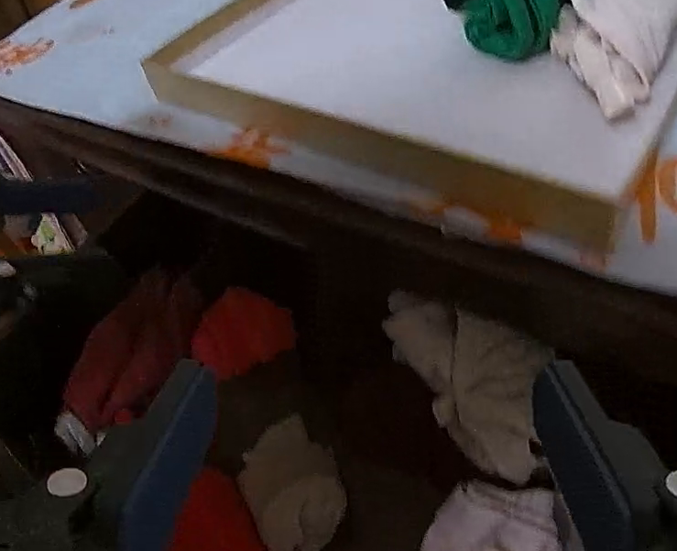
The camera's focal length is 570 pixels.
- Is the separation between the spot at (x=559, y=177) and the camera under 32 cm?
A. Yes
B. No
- A. Yes
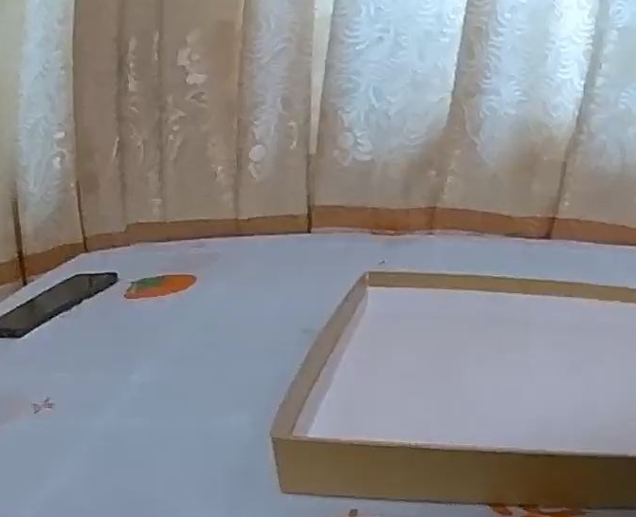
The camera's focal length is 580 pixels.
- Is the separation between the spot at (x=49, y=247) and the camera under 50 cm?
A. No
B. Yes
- A. No
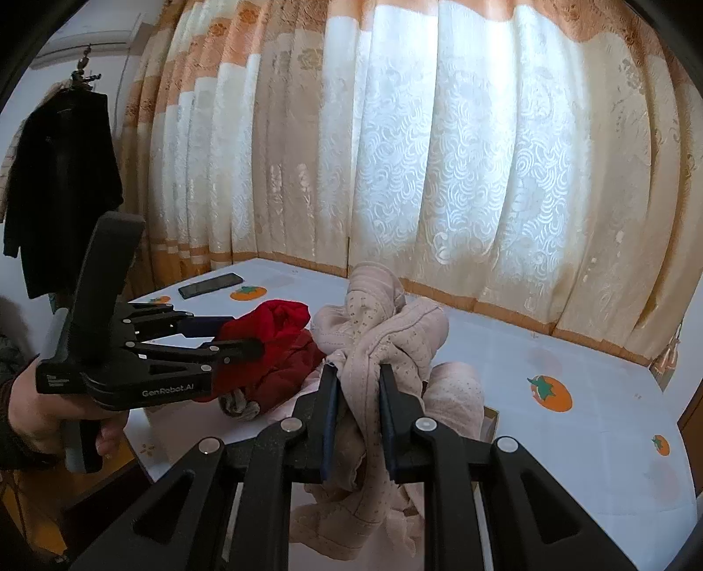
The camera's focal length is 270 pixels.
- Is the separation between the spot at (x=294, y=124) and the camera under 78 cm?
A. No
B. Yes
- B. Yes
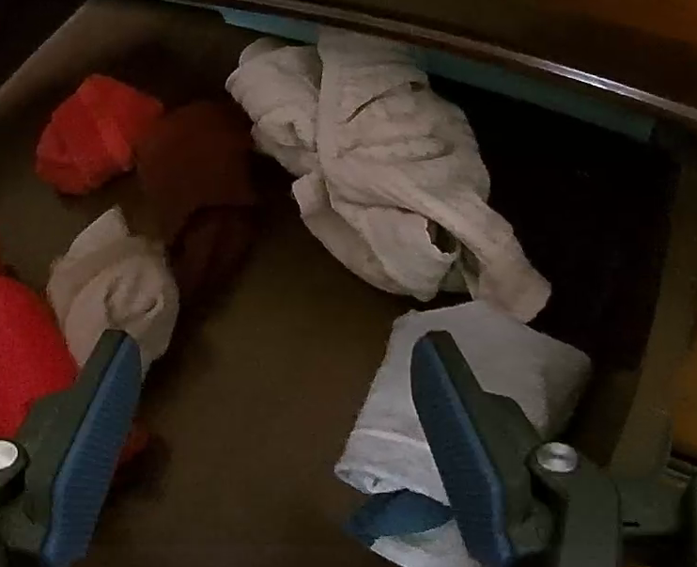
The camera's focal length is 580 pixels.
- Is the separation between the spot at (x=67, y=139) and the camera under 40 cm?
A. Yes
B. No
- A. Yes
